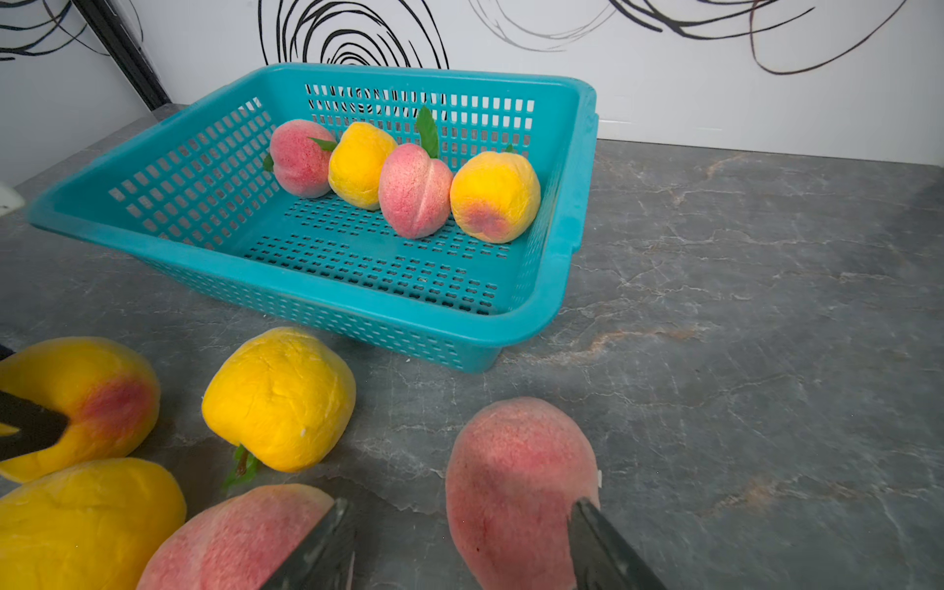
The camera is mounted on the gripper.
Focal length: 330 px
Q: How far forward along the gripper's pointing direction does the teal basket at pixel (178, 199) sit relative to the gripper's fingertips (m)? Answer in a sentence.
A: The remaining forward travel before the fingers are even with the teal basket at pixel (178, 199) is 0.233m.
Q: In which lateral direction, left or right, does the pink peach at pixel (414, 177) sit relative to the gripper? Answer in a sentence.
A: For alignment with the pink peach at pixel (414, 177), the direction of travel is left.
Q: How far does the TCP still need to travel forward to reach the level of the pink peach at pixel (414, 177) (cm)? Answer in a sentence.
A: In the pointing direction, the distance still to close between the jaws and the pink peach at pixel (414, 177) is 22.4cm.
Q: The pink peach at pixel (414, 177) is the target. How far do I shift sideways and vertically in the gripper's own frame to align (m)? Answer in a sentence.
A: To center the pink peach at pixel (414, 177) on the tool axis, the gripper moves 0.046m to the left and 0.046m up.
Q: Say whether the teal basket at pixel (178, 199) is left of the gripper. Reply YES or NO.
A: YES.
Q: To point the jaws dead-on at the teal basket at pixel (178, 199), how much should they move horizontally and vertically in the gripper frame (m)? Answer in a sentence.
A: The alignment correction needed for the teal basket at pixel (178, 199) in gripper coordinates is 0.259m to the left and 0.027m up.
